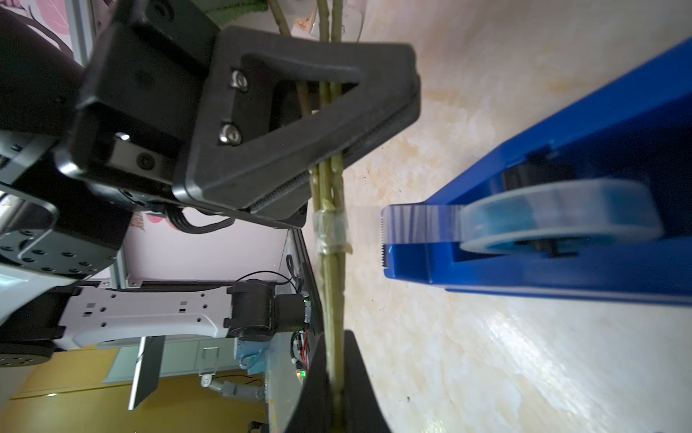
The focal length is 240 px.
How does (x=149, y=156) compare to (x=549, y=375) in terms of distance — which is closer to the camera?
(x=149, y=156)

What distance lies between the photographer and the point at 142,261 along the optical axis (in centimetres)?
67.0

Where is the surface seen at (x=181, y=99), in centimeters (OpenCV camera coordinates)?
(-6.0, -3.9, 9.4)

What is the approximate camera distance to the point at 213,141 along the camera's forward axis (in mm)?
86

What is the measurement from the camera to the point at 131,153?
0.09 metres

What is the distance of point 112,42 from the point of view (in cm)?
7.9

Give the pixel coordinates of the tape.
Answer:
(558, 221)

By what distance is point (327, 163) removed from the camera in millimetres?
86

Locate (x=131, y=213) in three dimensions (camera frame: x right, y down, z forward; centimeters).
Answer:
(-13.2, 0.3, 15.5)

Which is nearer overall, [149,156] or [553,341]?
[149,156]

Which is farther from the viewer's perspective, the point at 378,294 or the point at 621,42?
the point at 378,294

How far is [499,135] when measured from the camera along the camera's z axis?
16.6cm

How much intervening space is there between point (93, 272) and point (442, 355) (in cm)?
26.1

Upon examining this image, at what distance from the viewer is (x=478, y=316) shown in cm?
16.6

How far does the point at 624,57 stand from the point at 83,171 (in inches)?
8.95

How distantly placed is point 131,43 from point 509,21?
0.716 feet

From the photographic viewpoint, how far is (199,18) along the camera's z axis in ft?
0.31

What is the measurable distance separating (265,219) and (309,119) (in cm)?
6.4
